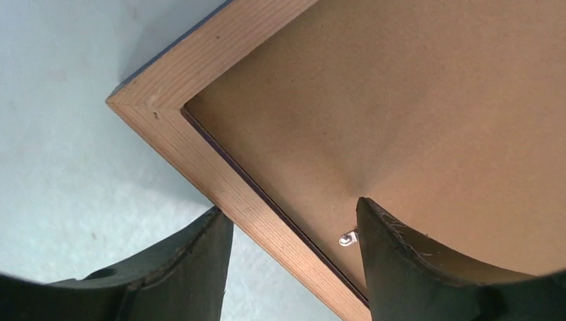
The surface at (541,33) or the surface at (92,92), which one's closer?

the surface at (92,92)

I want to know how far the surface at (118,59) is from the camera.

roughly 11.7 centimetres

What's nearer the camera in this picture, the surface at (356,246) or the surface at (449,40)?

the surface at (449,40)

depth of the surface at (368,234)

roughly 12.3 centimetres

